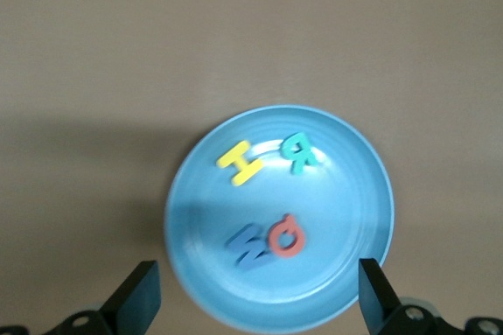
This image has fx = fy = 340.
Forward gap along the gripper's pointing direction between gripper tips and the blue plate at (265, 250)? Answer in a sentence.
For the fingertips to be even with the blue plate at (265, 250), the arm must advance 5.3 in.
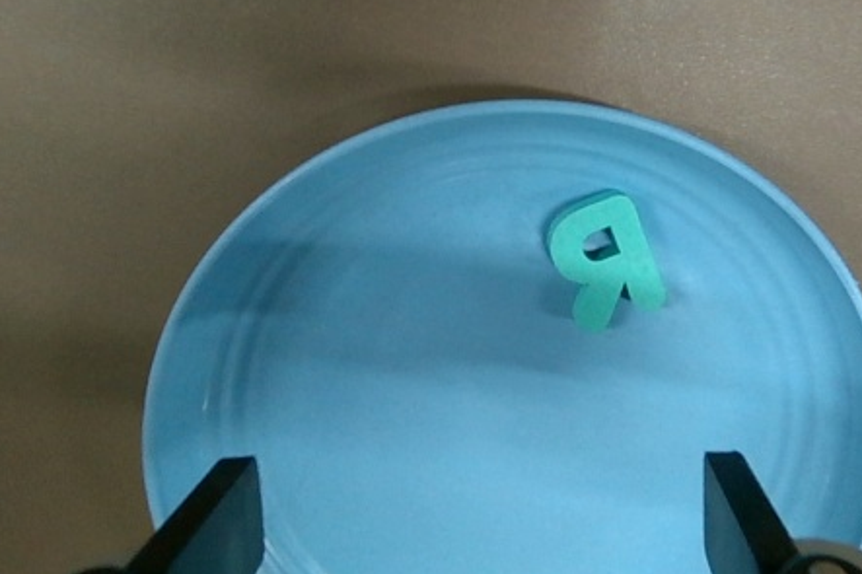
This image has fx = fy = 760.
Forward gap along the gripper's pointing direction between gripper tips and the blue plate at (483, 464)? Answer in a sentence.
For the fingertips to be even with the blue plate at (483, 464), the arm must advance 2.0 in.
